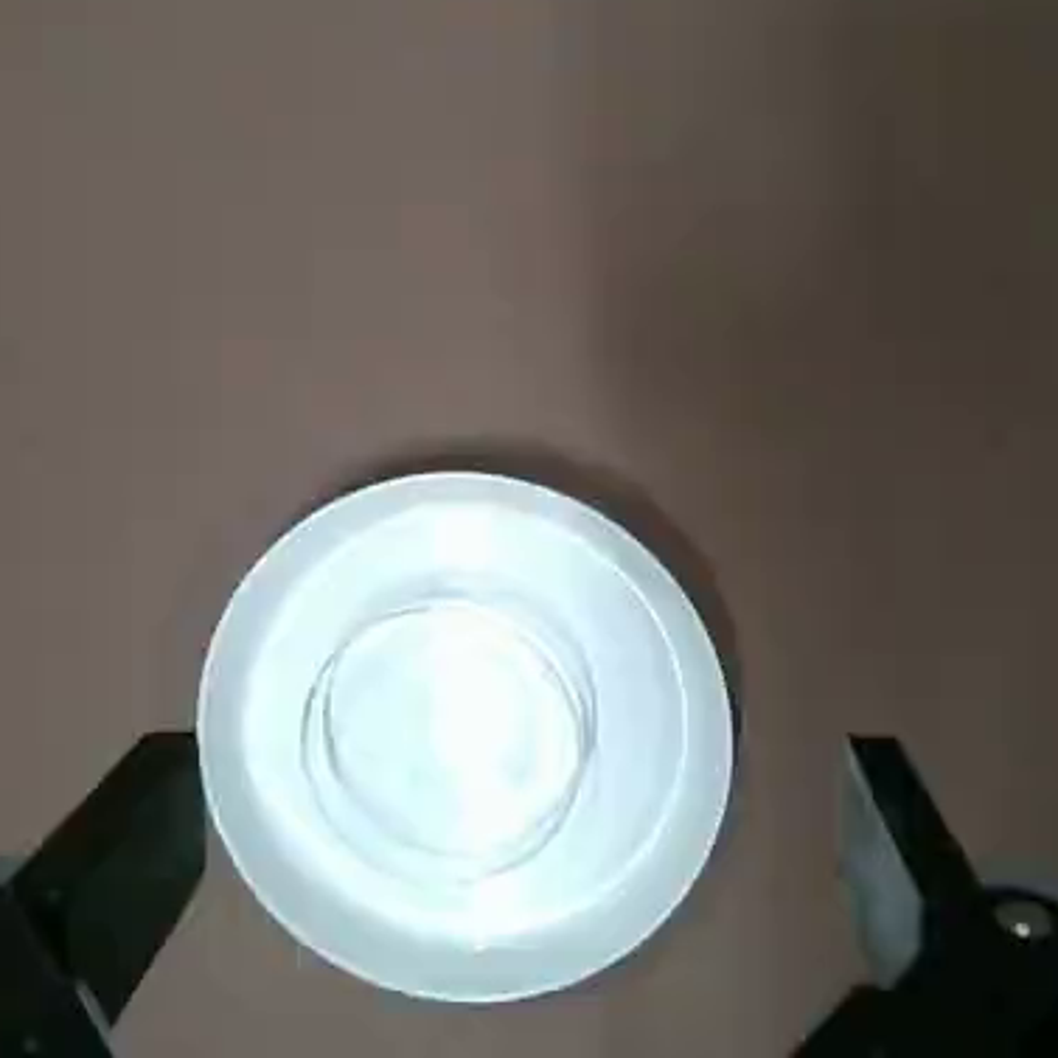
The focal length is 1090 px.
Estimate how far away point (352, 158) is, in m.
0.384
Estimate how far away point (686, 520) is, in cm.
38.3
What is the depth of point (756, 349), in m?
0.377
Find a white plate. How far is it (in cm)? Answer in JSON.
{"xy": [464, 705], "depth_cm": 38.9}
